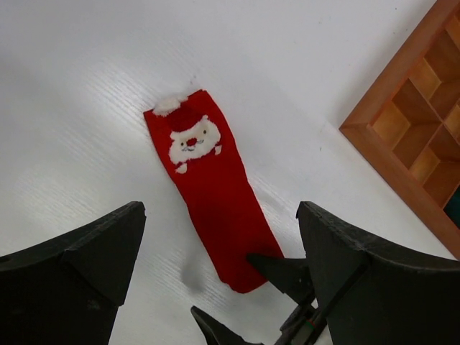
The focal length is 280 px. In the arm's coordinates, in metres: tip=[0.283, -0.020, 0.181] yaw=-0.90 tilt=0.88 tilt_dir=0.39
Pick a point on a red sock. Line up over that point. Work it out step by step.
Red sock: at (194, 141)
Where the gripper would land: (178, 183)
Error right in the image ≈ 0.018 m
Error up in the image ≈ 0.046 m
Image right, in the arm's axes = (cos(yaw), sin(yaw)) = (cos(-0.90), sin(-0.90)) = (0.622, -0.783)
Image up, in the arm's axes = (-sin(yaw), cos(yaw)) = (0.783, 0.622)
Move = error right * image right + error up * image up = 0.018 * (0.622, -0.783) + 0.046 * (0.783, 0.622) = (0.047, 0.015) m
New position = tip + move = (0.283, -0.020) + (0.047, 0.015) = (0.330, -0.005) m
Length of the move = sqrt(0.047^2 + 0.015^2) = 0.049 m
Lined up already (within 0.02 m)? 0.049 >= 0.02, so no
